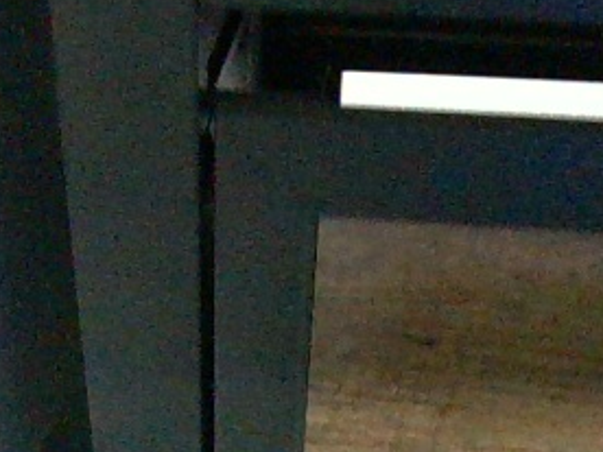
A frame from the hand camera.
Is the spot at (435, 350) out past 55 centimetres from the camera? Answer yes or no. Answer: No.
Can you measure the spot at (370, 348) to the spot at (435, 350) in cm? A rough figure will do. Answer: 2
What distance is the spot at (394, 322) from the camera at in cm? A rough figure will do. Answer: 24
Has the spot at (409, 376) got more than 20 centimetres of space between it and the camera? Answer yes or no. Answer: Yes.
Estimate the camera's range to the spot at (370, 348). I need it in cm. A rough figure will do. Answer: 25
